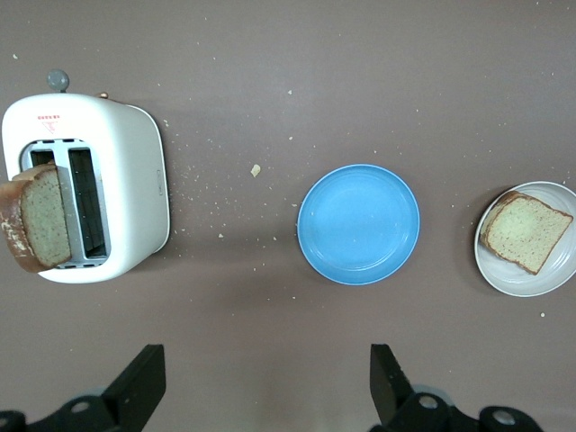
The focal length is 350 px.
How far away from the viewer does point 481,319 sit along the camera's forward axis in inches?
24.68

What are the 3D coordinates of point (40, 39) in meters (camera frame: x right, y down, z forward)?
(-0.373, -0.269, 0.515)

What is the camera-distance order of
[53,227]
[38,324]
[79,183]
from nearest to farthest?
[53,227] → [79,183] → [38,324]

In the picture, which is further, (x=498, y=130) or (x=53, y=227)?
(x=498, y=130)

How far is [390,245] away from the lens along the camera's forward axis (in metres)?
0.59

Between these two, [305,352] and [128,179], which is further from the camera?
[305,352]

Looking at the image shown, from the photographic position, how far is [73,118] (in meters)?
0.38

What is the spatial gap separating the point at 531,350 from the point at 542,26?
1.824ft

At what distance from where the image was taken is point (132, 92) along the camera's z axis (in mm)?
533

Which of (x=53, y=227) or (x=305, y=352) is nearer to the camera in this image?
(x=53, y=227)

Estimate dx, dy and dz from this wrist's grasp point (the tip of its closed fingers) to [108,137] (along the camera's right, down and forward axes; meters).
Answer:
(-0.197, -0.156, 0.230)

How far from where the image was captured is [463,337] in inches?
24.86

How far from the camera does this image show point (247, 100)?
0.54 m

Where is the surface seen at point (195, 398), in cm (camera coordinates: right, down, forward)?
(-17.4, 32.5, 63.2)

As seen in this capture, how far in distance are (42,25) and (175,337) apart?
20.83 inches

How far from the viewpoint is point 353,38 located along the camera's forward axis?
0.53 m

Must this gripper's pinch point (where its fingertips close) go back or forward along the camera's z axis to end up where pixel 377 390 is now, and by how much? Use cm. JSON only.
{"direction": "back", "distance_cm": 2.9}

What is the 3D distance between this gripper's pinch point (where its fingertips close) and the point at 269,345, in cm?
48.2

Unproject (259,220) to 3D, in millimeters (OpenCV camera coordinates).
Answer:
(-52, 0, 577)

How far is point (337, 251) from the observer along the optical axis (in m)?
0.59

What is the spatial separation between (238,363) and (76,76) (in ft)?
1.76

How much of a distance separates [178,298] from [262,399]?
0.24 meters

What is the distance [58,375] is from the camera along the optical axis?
613mm

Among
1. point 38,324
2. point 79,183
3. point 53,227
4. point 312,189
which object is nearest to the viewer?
point 53,227

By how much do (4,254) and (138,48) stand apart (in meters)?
0.40

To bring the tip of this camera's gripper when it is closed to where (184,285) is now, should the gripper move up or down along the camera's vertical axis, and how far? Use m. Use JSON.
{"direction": "down", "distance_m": 0.049}

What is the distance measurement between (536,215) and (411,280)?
224 millimetres
